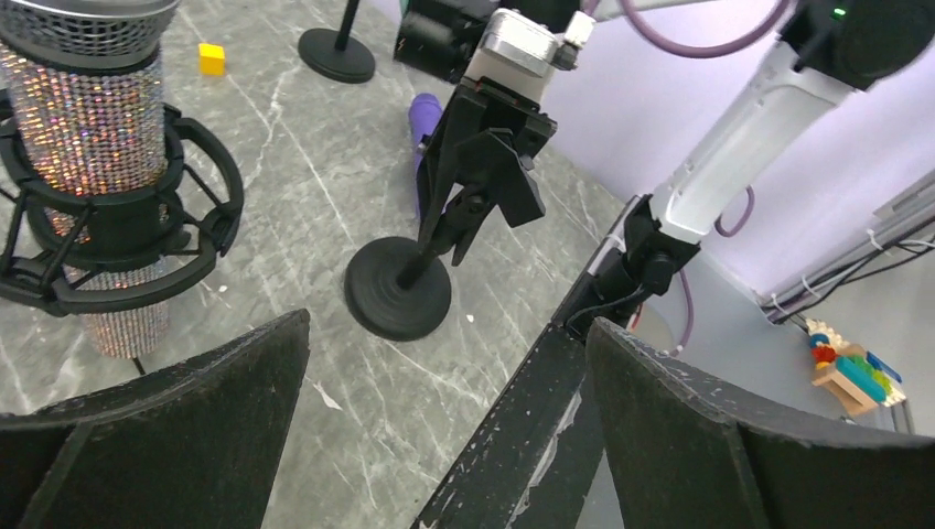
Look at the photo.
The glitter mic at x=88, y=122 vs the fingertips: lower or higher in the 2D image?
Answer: Higher.
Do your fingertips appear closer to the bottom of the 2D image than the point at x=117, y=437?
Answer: No.
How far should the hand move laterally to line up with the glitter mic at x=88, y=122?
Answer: Left by 10.6 cm.
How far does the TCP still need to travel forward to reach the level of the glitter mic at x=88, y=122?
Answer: 4.0 cm.
